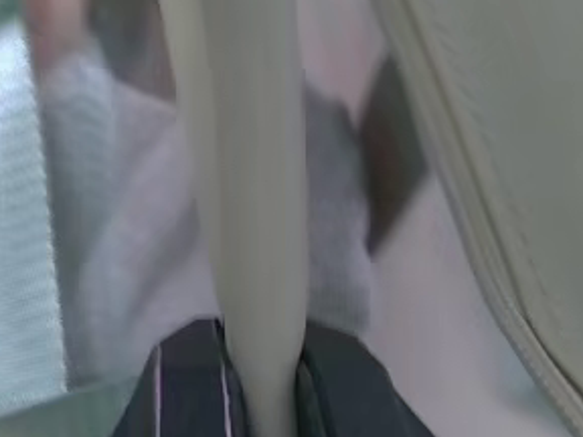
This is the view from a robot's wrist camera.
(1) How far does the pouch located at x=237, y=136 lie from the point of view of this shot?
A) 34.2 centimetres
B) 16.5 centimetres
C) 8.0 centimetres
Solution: C
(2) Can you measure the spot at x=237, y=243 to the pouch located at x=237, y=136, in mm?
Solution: 11 millimetres
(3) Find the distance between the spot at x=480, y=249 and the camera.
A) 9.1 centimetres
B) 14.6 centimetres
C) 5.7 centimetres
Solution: A
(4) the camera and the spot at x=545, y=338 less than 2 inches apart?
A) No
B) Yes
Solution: A
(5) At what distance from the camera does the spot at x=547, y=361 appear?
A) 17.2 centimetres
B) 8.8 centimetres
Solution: B
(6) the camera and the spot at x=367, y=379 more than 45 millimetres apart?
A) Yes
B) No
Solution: A
